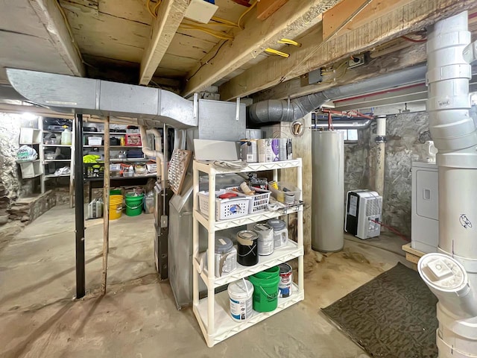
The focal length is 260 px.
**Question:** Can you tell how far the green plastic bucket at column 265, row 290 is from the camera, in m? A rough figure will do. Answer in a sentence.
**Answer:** The green plastic bucket at column 265, row 290 sits 1.86 metres from the camera.

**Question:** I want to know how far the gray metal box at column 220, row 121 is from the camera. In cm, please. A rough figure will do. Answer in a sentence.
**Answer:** The range from the camera to the gray metal box at column 220, row 121 is 214 centimetres.

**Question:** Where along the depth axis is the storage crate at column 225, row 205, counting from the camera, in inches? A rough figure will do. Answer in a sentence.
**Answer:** From where the picture was taken, the storage crate at column 225, row 205 is about 66 inches away.

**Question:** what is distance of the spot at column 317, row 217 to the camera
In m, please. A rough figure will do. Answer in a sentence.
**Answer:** The depth of the spot at column 317, row 217 is 2.98 metres.

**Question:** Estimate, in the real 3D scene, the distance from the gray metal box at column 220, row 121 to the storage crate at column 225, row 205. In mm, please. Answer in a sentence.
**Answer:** Measured in 3D, the distance from the gray metal box at column 220, row 121 to the storage crate at column 225, row 205 is 802 millimetres.

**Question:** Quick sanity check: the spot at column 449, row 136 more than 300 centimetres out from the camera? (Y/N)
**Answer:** N.

